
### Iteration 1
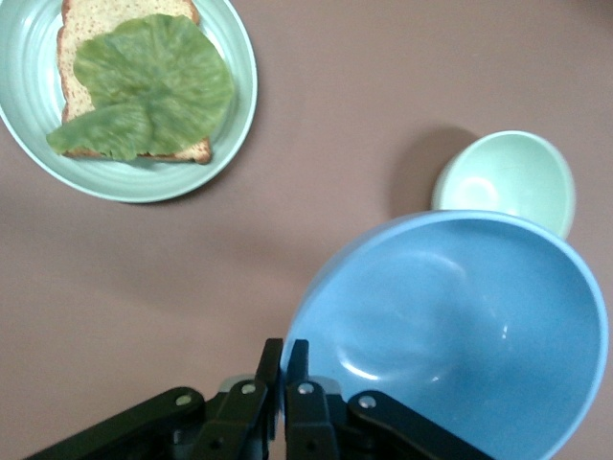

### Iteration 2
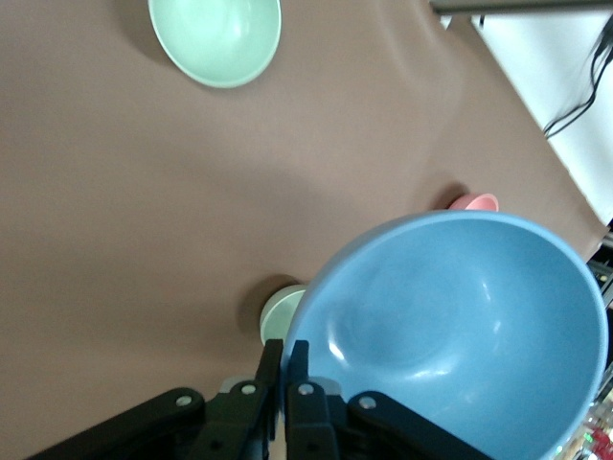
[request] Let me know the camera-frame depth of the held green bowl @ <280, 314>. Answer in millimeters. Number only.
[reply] 588
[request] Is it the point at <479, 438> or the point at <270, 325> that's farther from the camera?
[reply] point at <270, 325>
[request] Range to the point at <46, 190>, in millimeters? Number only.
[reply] 405
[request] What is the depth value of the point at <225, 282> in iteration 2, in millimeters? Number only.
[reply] 573
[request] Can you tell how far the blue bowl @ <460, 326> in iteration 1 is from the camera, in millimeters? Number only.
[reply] 187
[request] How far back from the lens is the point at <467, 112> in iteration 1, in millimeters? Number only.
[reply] 375
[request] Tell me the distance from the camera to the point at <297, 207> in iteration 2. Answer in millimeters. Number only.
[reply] 584
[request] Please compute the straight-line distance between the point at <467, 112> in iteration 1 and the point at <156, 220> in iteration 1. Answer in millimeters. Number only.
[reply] 322
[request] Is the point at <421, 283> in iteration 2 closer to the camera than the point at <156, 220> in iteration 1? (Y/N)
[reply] Y
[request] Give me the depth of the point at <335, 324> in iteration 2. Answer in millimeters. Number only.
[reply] 184
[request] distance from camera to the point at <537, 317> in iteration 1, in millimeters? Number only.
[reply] 164
